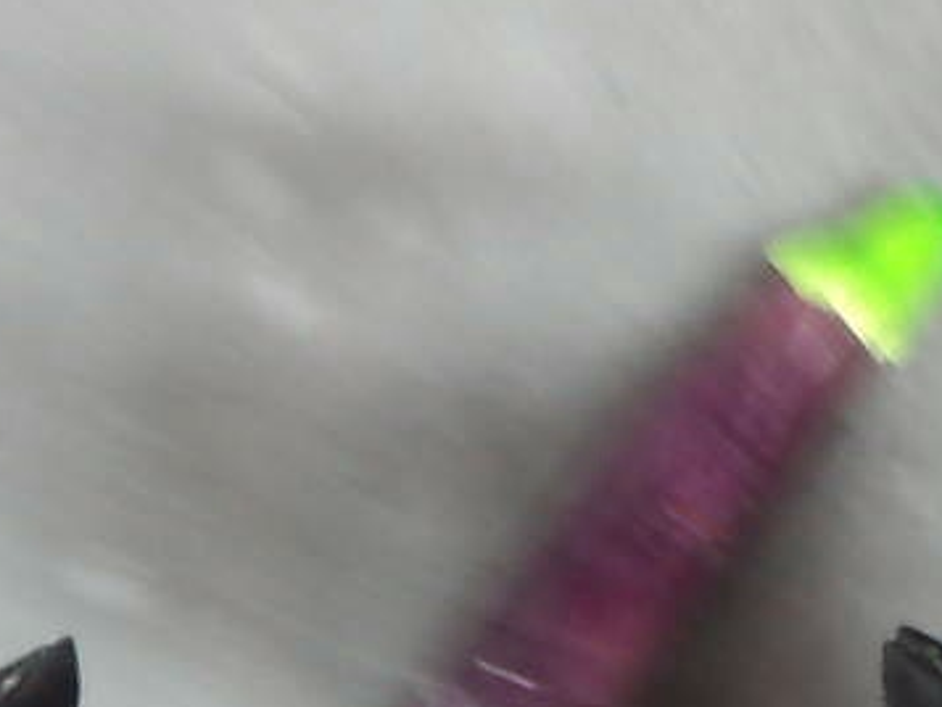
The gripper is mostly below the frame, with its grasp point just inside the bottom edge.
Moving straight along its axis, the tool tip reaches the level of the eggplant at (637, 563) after 88 mm.
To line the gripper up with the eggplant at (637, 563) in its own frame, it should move 29 mm right and 31 mm down.
